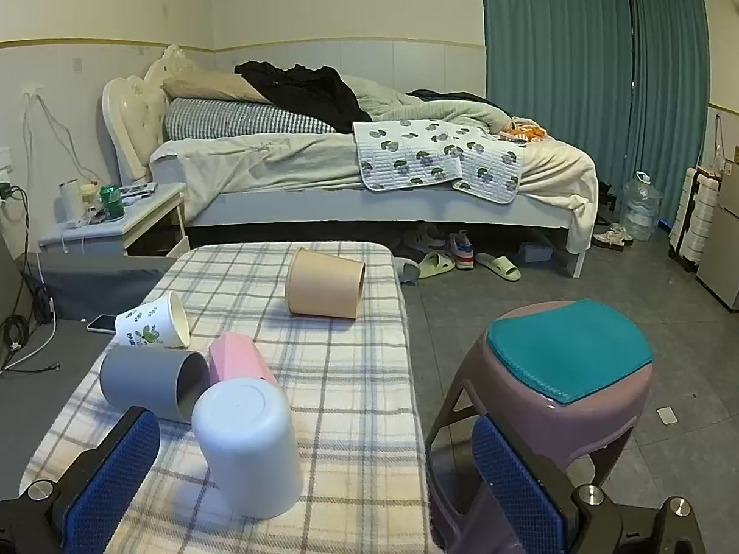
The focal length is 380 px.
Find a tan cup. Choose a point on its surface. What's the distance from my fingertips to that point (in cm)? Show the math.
Where the fingertips would meet: pixel (319, 407), depth ≈ 12.9 cm
Tan cup: pixel (322, 282), depth ≈ 44.4 cm
Ahead = object depth - fingertip depth = 44.4 - 12.9 = 31.5 cm
Right of the fingertips ≈ 0.6 cm
Down from the fingertips ≈ -6.2 cm
Distance = √(ahead² + right² + down²) = √(31.5² + 0.6² + (-6.2)²) = 32.1 cm
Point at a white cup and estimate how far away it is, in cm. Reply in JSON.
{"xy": [159, 321], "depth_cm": 40.7}
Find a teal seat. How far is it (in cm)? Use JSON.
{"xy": [569, 351], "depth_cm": 45.5}
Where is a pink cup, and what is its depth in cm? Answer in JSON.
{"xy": [234, 357], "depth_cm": 34.4}
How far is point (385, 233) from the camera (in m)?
1.694
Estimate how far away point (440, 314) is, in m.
1.327
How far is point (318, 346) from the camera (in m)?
0.439
